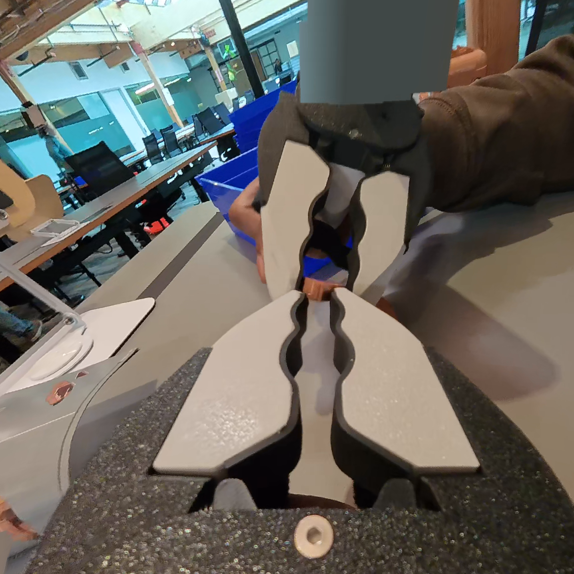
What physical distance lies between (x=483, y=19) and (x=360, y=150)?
1.73m

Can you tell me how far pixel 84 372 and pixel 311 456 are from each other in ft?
0.71

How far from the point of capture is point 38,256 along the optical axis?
1.61m

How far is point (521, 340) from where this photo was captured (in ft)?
0.64

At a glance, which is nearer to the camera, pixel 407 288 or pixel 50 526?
pixel 50 526

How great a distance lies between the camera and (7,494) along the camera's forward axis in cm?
18.7

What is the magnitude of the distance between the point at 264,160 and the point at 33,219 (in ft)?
6.90

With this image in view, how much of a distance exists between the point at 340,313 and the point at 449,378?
42 millimetres

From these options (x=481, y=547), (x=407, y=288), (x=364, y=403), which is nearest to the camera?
(x=481, y=547)

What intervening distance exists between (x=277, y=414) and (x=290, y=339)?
0.03m

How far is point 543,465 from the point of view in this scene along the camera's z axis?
0.06 meters

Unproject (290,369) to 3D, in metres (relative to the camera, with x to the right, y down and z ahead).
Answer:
(0.002, 0.027, 0.104)

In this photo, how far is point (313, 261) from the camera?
357 millimetres

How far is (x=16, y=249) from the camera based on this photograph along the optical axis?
76.01 inches

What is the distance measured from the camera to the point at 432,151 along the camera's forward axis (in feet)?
0.87

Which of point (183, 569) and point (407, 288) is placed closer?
point (183, 569)

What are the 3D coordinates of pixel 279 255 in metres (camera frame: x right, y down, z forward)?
(-0.002, -0.014, 0.156)

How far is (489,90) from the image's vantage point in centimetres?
26.8

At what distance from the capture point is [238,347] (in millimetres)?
95

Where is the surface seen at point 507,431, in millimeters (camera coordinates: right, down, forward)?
(48, 32, 63)

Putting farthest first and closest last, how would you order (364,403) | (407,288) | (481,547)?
(407,288) → (364,403) → (481,547)

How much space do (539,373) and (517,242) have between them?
148 millimetres
